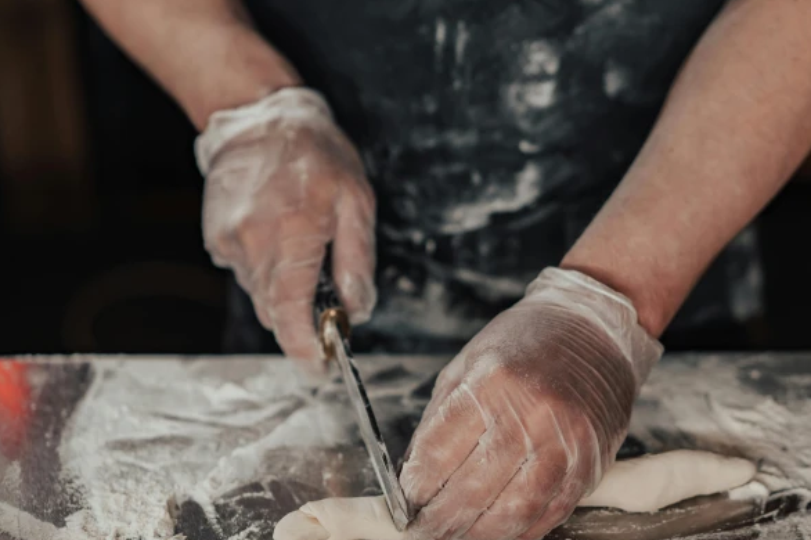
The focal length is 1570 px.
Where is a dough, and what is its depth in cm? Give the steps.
Position in the image: (611, 492)
Endpoints: (274, 533), (752, 467)
Apparent size = √((752 - 274)² + (533 - 467)²) = 483 px
Physical size ≈ 28.4 cm
Distance = focal length × physical size / apparent size = 1570 × 28.4 / 483 = 92.3 cm
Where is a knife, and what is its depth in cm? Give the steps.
Position in the image: (354, 388)
Endpoints: (324, 258), (404, 529)
Apparent size = √((404 - 324)² + (529 - 258)²) = 283 px
Physical size ≈ 17.7 cm
Distance = focal length × physical size / apparent size = 1570 × 17.7 / 283 = 98.2 cm
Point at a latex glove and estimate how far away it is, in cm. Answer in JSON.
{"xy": [527, 416], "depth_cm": 86.4}
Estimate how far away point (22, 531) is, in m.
0.89
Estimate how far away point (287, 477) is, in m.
0.96
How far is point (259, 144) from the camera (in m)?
1.06
